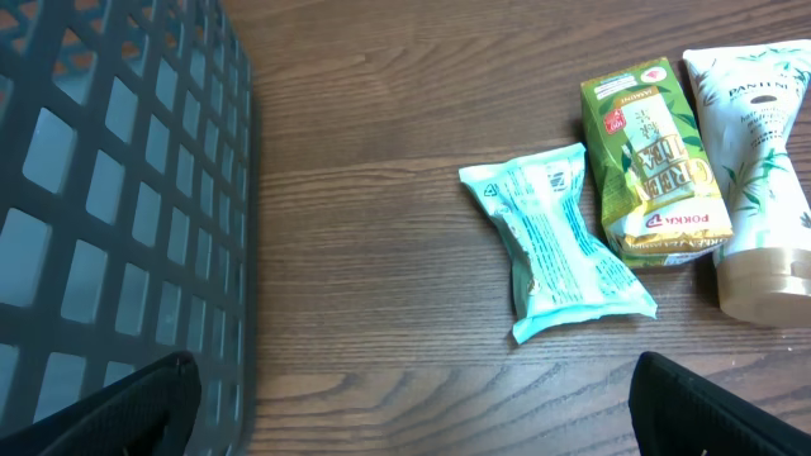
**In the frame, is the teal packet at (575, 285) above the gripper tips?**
yes

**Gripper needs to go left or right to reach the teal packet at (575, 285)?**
right

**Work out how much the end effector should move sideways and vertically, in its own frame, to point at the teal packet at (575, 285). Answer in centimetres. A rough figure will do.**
10cm to the right and 6cm down

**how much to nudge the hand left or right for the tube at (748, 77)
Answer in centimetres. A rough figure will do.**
23cm to the right

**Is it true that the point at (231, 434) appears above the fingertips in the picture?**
no

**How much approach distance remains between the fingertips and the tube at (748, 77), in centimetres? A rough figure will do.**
22cm

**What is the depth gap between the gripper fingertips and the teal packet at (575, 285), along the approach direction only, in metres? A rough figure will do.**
0.13m

